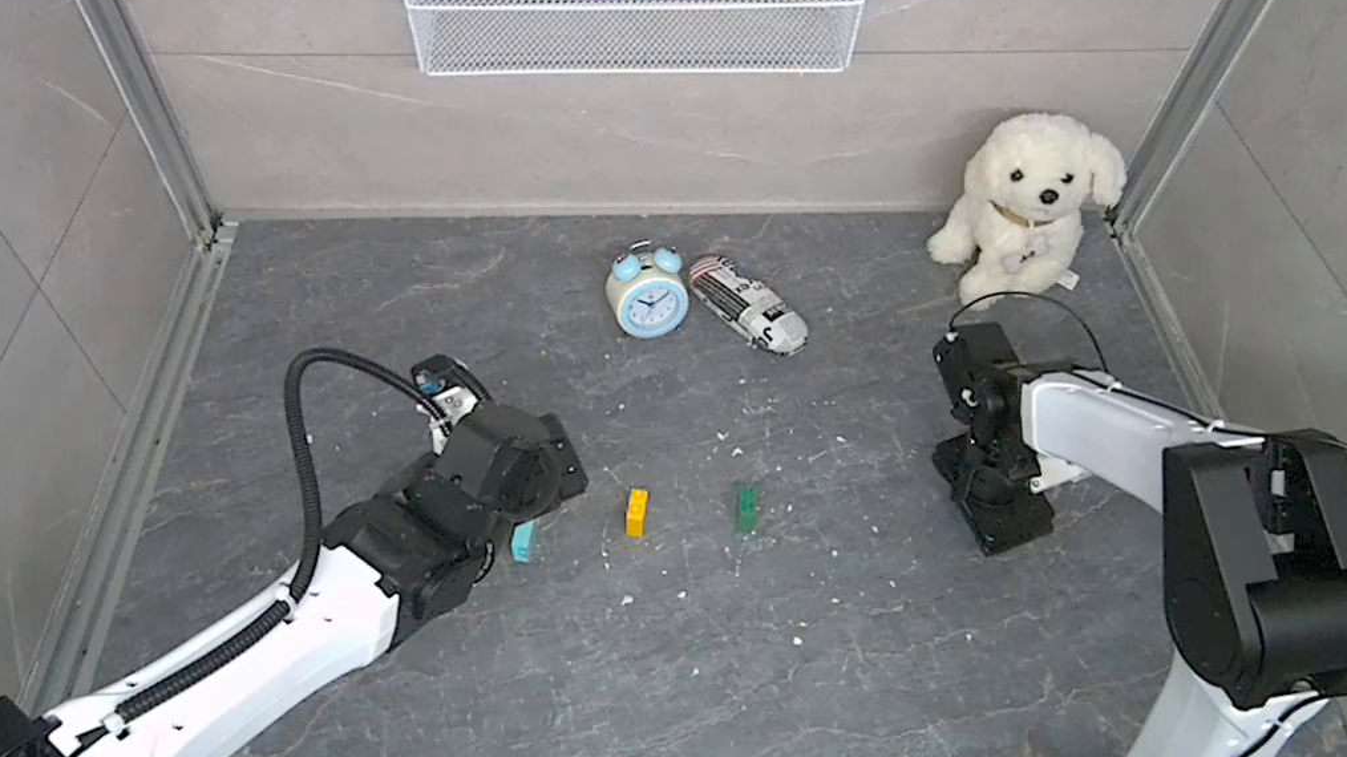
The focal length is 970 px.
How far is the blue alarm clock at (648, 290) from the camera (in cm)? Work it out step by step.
Opposite edges: (648, 241), (648, 339)
Actual span ≈ 11.3 cm
Apparent span = 339 - 241 = 98 px
Depth = focal length * actual span / apparent span = 970 * 11.3 / 98 = 111.8 cm
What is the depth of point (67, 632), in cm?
94.5
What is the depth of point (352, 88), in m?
1.118
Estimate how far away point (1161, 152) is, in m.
1.170
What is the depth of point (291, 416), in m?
0.619
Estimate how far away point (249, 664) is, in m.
0.494
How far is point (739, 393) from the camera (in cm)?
106.2
